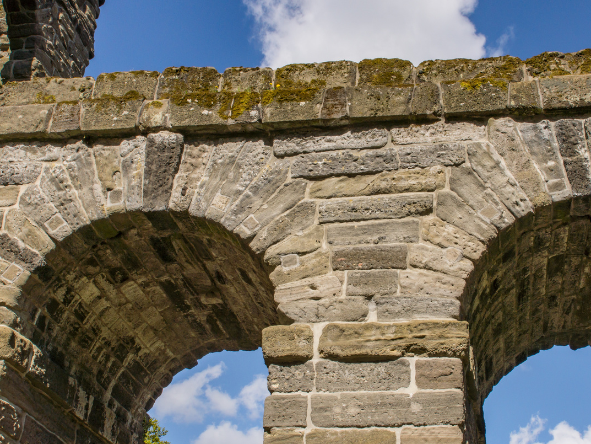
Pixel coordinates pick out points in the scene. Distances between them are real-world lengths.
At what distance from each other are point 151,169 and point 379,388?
2.27 meters

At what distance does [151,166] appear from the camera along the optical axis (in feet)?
17.3

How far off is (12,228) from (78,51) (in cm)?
402

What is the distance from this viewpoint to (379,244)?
185 inches

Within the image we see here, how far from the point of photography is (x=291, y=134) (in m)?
5.26

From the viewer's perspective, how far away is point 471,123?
5034 mm

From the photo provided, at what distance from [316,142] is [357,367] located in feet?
5.53

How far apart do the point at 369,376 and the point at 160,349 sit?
116 inches

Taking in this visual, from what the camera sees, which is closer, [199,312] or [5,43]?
[199,312]

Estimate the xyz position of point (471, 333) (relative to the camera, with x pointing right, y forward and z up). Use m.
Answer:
(1.29, 5.26, -0.82)

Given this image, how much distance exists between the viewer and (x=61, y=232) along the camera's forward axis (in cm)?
520

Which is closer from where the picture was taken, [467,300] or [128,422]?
[467,300]

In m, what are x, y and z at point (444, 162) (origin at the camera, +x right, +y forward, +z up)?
(1.01, 4.90, 0.40)

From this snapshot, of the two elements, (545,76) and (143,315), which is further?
(143,315)

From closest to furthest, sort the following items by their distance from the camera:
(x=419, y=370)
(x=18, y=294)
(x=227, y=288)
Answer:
(x=419, y=370), (x=18, y=294), (x=227, y=288)

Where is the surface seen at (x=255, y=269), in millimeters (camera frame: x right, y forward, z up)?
(-295, 5389, -349)

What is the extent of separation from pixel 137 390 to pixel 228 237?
7.50 ft

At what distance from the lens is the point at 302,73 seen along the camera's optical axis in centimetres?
545

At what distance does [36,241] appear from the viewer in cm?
518

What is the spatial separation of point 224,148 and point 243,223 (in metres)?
0.65

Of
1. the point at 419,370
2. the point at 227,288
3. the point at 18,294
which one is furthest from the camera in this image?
the point at 227,288

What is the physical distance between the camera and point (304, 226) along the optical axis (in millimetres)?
4882

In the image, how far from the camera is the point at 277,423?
4.23 meters
